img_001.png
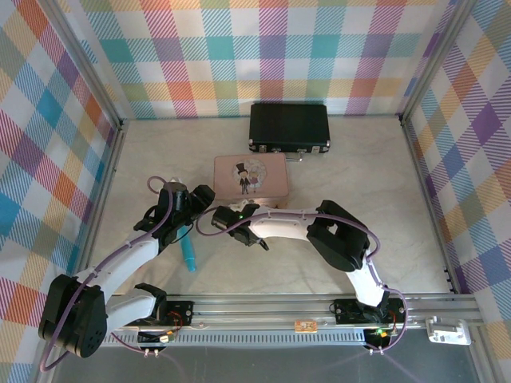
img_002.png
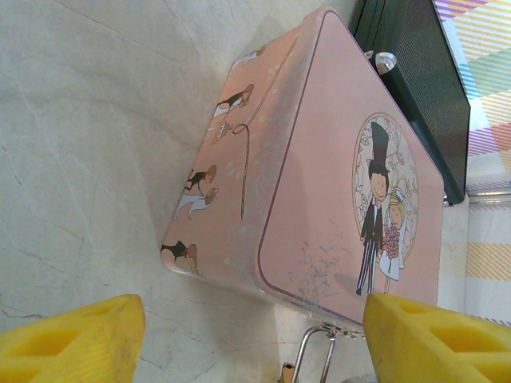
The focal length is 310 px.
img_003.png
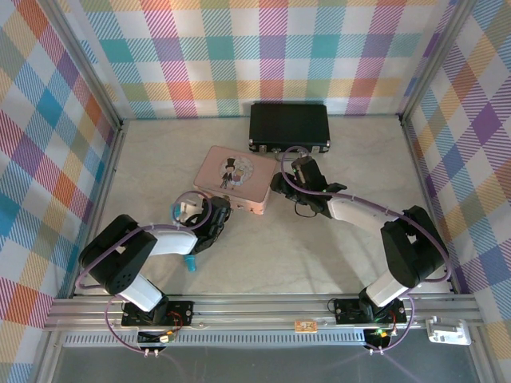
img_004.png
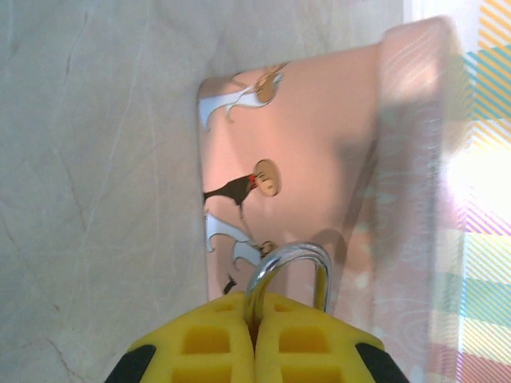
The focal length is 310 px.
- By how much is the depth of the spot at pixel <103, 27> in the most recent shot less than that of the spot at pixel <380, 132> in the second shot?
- 13.3 cm.
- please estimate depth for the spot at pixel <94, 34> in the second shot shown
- About 17.5 cm.
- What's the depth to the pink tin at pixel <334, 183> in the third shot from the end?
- About 18.0 cm.
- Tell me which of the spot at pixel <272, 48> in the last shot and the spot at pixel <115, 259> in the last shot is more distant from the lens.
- The spot at pixel <272, 48> in the last shot.
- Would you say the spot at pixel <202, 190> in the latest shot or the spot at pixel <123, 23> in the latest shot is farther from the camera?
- The spot at pixel <202, 190> in the latest shot.
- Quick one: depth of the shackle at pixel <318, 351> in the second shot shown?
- About 29.9 cm.
